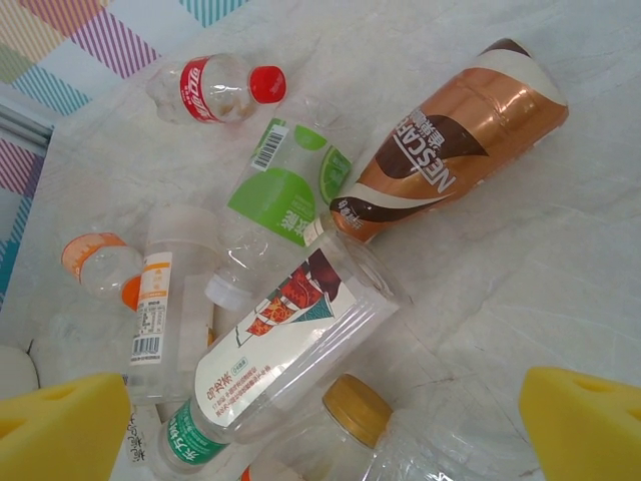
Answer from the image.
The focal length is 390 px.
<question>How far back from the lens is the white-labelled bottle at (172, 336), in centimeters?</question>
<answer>28.5 cm.</answer>
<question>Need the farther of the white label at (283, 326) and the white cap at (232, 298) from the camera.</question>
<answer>The white cap.</answer>
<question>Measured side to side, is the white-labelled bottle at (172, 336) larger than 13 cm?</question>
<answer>No.</answer>
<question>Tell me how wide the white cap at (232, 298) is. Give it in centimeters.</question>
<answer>1.8 cm.</answer>
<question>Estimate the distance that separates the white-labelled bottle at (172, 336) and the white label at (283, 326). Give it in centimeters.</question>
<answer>11.7 cm.</answer>
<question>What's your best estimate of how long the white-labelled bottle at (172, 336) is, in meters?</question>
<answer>0.150 m.</answer>
